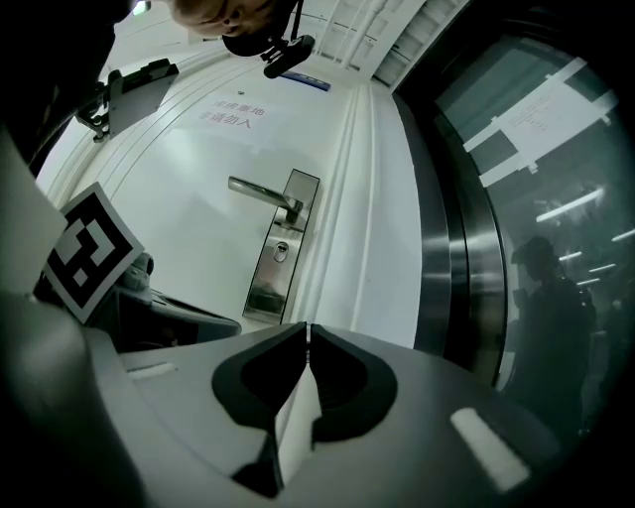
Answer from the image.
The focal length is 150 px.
Prompt: Check which of point column 392, row 149 and the steel lock plate at column 280, row 249 is farther from the camera.
Response: point column 392, row 149

Prompt: Depth difference? point column 377, row 140 vs. point column 238, row 265. In centimeters, please.
Response: 14.4 cm

Prompt: Which is nearer to us in this shot, point column 204, row 201 or point column 386, row 202?
Response: point column 204, row 201

